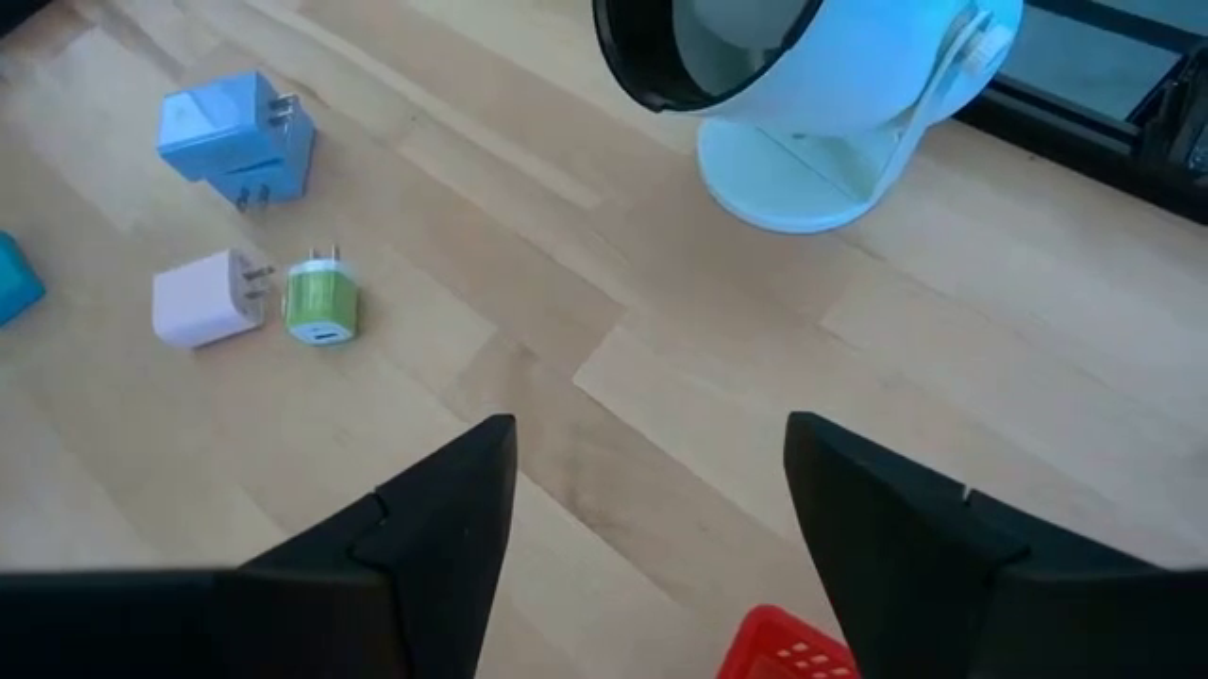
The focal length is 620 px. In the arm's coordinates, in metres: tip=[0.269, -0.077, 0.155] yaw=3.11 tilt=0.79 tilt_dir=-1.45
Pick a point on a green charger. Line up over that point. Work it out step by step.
Green charger: at (321, 285)
Going straight down, the gripper lands at: (687, 540)
Offset right in the picture ≈ -0.174 m
Offset up in the picture ≈ 0.120 m
Picture right, in the arm's axes = (cos(yaw), sin(yaw)) = (cos(3.11), sin(3.11)) = (-1.000, 0.032)
Picture up, in the arm's axes = (-sin(yaw), cos(yaw)) = (-0.032, -1.000)
Move = offset right × picture right + offset up × picture up = -0.174 × (-1.000, 0.032) + 0.120 × (-0.032, -1.000) = (0.170, -0.126) m
Target = tip + move = (0.269, -0.077) + (0.170, -0.126) = (0.439, -0.203) m
Length of the move = √(0.170² + (-0.126)²) = 0.212 m
Already lined up (within 0.02 m)? 0.212 ≥ 0.02, so no
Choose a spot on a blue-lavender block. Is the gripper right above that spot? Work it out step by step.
Blue-lavender block: at (219, 123)
Going straight down, the gripper lands at: (687, 540)
Offset right in the picture ≈ -0.231 m
Offset up in the picture ≈ 0.204 m
Picture right, in the arm's axes = (cos(yaw), sin(yaw)) = (cos(3.11), sin(3.11)) = (-1.000, 0.032)
Picture up, in the arm's axes = (-sin(yaw), cos(yaw)) = (-0.032, -1.000)
Move = offset right × picture right + offset up × picture up = -0.231 × (-1.000, 0.032) + 0.204 × (-0.032, -1.000) = (0.224, -0.211) m
Target = tip + move = (0.269, -0.077) + (0.224, -0.211) = (0.493, -0.288) m
Length of the move = √(0.224² + (-0.211)²) = 0.308 m
Lined up (within 0.02 m)? 0.308 ≥ 0.02, so no
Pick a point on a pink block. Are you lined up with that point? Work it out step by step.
Pink block: at (208, 304)
Going straight down, the gripper lands at: (687, 540)
Offset right in the picture ≈ -0.237 m
Offset up in the picture ≈ 0.114 m
Picture right, in the arm's axes = (cos(yaw), sin(yaw)) = (cos(3.11), sin(3.11)) = (-1.000, 0.032)
Picture up, in the arm's axes = (-sin(yaw), cos(yaw)) = (-0.032, -1.000)
Move = offset right × picture right + offset up × picture up = -0.237 × (-1.000, 0.032) + 0.114 × (-0.032, -1.000) = (0.233, -0.122) m
Target = tip + move = (0.269, -0.077) + (0.233, -0.122) = (0.502, -0.199) m
Length of the move = √(0.233² + (-0.122)²) = 0.263 m
Lined up (within 0.02 m)? 0.263 ≥ 0.02, so no
